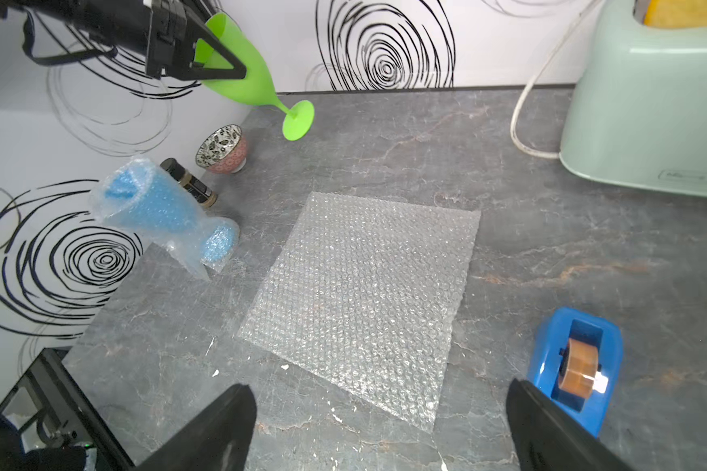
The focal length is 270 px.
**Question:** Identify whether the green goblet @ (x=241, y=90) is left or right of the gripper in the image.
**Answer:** left

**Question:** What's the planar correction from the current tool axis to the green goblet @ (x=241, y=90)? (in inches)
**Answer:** 8.2 in left, then 3.7 in up

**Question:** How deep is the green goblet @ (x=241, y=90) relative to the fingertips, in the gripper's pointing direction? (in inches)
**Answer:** 15.2 in

